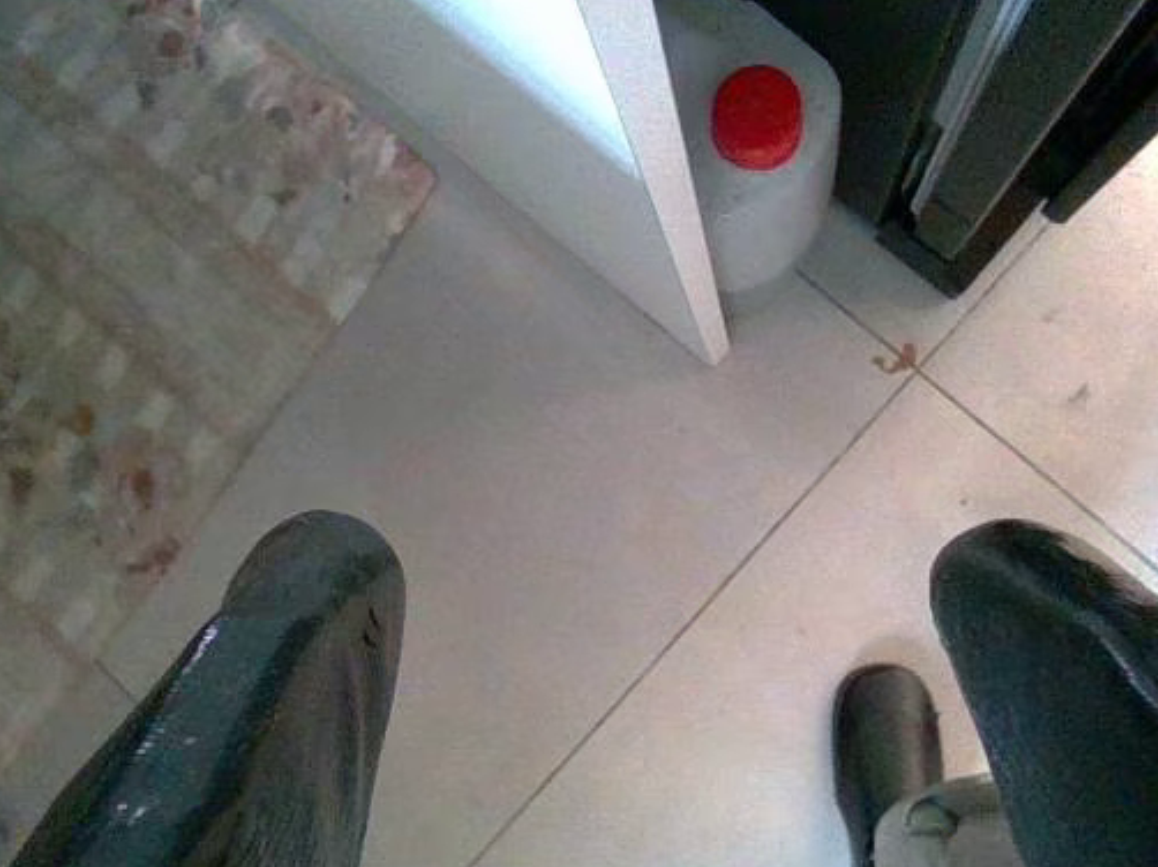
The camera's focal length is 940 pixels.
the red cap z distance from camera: 16.7 inches.
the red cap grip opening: 1.7 inches.
